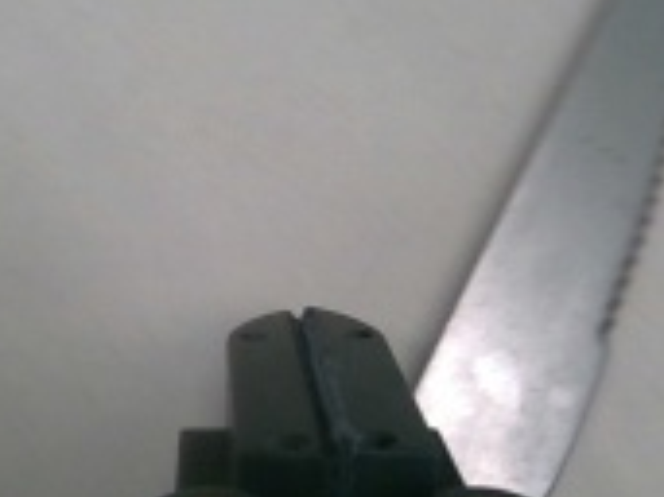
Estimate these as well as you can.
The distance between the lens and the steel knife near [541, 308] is 4.4 inches.
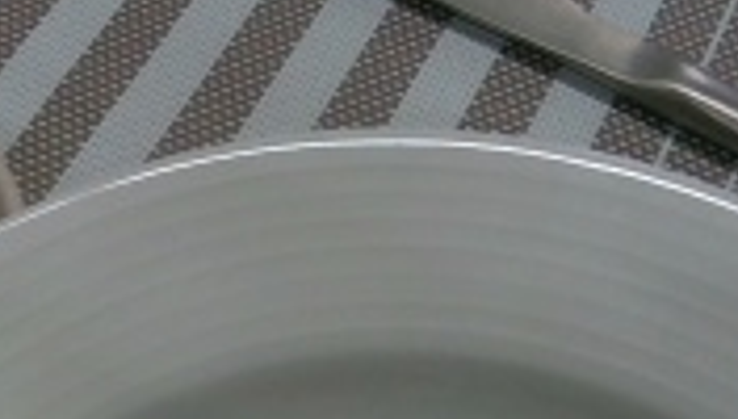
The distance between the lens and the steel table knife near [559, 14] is 7.5 inches.
